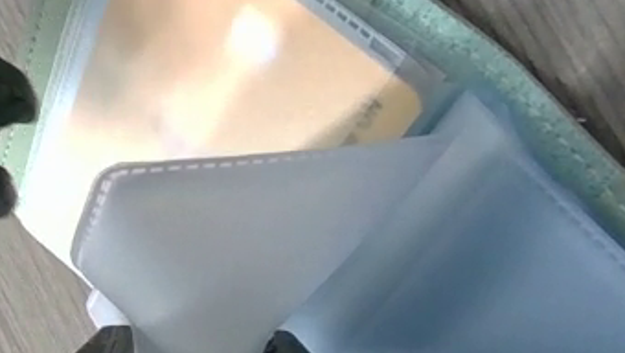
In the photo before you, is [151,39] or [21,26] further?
[21,26]

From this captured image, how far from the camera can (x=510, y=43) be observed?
12.1 centimetres

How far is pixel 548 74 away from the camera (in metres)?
0.119

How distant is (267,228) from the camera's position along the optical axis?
0.441 feet

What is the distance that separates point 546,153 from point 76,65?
0.085 metres

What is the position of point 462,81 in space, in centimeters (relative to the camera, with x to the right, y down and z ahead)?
(2.1, -1.3, 12.0)

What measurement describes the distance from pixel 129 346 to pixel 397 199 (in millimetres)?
51

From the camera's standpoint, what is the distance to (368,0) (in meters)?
0.122

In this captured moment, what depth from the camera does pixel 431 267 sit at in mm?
128

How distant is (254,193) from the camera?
135mm

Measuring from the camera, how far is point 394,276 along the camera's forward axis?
5.20 inches

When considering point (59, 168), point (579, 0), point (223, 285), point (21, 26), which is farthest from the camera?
point (21, 26)

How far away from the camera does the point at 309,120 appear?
0.129 meters

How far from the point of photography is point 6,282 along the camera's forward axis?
24.0 cm

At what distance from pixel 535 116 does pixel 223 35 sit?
0.050m

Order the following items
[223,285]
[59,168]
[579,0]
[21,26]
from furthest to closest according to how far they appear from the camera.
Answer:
1. [21,26]
2. [59,168]
3. [223,285]
4. [579,0]

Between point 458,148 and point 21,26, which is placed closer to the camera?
point 458,148

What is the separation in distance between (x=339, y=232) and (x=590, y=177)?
0.123 ft

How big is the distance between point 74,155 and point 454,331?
81 mm

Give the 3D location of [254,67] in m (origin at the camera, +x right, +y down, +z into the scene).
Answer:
(-0.010, -0.017, 0.130)

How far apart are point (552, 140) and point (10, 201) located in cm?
8.3

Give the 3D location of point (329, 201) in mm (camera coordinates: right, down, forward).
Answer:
(2, 4, 128)

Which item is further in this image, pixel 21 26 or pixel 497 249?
pixel 21 26
